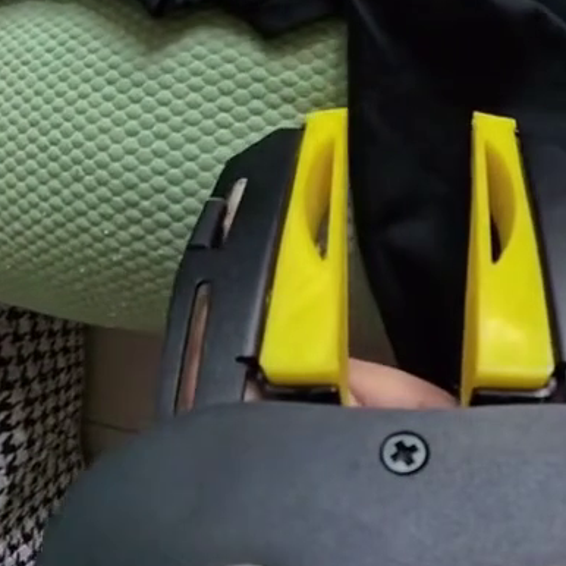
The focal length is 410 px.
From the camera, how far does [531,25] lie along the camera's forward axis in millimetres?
142

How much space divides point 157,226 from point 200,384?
0.146 m

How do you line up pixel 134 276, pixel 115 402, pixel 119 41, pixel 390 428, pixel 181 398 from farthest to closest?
1. pixel 115 402
2. pixel 134 276
3. pixel 119 41
4. pixel 181 398
5. pixel 390 428

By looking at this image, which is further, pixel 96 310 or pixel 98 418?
pixel 98 418

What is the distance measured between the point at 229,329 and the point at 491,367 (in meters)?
0.048

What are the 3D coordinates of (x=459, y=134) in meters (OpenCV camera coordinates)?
(0.078, -0.064, 0.163)

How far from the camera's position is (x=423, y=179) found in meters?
0.172

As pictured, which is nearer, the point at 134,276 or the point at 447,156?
the point at 447,156

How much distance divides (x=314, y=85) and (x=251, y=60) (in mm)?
34

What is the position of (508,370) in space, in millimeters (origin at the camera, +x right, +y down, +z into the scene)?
(37, 17, 66)

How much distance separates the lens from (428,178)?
17.1cm

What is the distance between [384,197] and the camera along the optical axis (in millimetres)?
180

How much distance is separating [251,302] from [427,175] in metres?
0.123

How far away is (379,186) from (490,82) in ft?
0.247

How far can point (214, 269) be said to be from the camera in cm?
8.9

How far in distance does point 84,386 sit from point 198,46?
0.725 meters

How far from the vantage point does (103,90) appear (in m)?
0.192

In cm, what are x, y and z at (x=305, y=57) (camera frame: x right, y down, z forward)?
(0.7, -10.8, 18.2)

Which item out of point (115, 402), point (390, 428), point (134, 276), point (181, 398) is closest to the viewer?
point (390, 428)

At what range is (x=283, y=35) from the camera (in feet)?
0.592

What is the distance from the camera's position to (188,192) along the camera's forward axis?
7.89 inches

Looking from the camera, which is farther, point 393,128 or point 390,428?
point 393,128

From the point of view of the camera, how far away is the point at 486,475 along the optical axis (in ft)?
0.171
